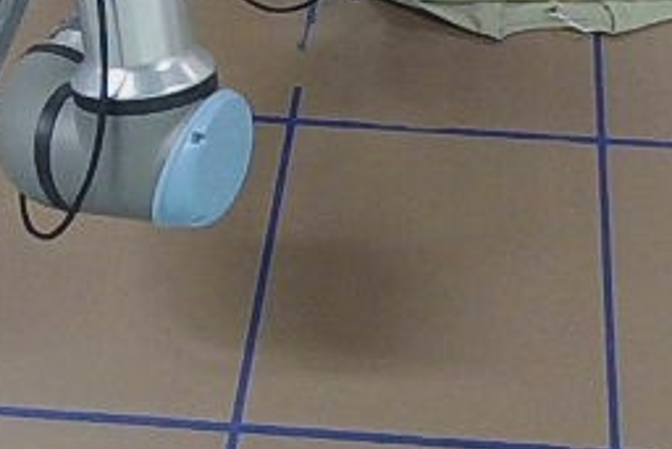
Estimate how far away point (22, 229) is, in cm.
115.5
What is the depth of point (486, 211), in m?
1.18
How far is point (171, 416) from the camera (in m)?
1.03
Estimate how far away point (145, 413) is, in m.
1.03
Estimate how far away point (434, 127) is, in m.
1.25
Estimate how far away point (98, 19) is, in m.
0.73
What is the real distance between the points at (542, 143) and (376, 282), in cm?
28.5
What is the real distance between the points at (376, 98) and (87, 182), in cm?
54.0
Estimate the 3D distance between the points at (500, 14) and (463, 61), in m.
0.10
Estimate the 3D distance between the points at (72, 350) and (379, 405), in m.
0.35
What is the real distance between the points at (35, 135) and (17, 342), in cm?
38.5
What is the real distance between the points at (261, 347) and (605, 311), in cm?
38.8
